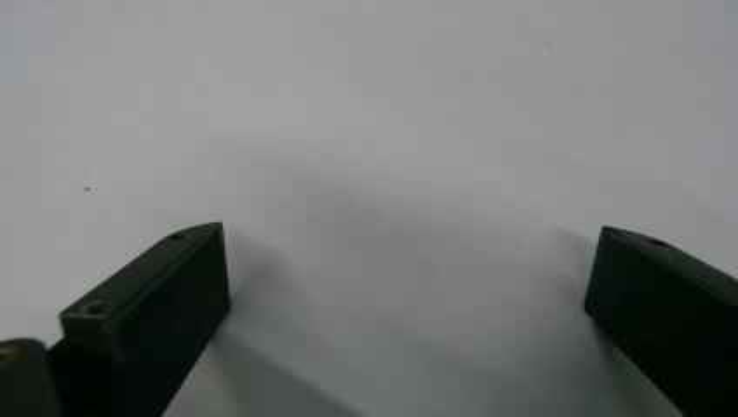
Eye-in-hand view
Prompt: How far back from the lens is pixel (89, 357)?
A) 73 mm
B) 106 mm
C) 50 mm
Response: C

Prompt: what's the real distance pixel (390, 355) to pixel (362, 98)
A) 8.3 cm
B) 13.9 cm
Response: A

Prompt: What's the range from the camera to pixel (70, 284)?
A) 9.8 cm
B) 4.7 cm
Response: A

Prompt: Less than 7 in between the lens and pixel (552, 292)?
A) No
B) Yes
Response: B

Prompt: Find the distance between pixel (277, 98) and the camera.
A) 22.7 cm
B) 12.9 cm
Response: B

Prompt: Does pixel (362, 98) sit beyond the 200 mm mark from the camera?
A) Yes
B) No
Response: B

